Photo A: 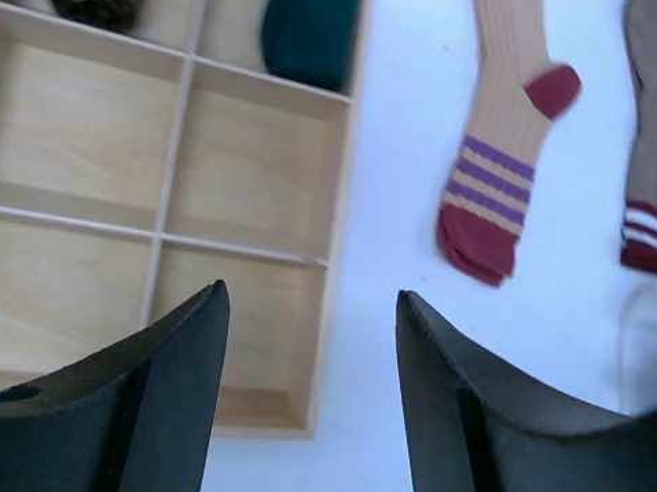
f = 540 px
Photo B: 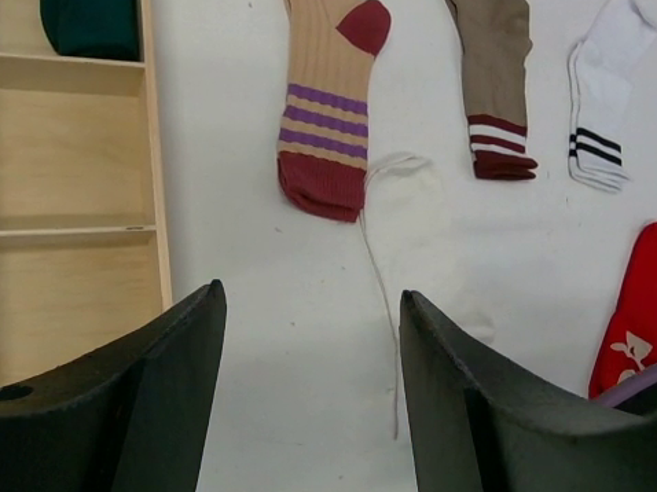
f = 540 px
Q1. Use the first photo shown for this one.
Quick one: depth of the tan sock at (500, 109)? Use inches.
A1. 17.8

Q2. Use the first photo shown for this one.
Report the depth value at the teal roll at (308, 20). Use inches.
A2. 13.9

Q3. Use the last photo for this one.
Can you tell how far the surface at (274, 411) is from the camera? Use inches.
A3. 16.1

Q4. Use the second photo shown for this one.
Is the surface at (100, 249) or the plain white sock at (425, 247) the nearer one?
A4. surface at (100, 249)

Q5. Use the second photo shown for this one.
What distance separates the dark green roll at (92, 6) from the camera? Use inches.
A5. 13.6

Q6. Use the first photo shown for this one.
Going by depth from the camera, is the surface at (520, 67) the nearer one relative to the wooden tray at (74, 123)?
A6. No

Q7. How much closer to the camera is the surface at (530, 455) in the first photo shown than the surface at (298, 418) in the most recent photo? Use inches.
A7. 14.4

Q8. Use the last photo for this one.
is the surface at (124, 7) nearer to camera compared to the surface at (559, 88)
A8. Yes

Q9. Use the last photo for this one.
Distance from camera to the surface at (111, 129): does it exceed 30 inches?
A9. No

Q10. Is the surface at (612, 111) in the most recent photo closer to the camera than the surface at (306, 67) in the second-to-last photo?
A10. No

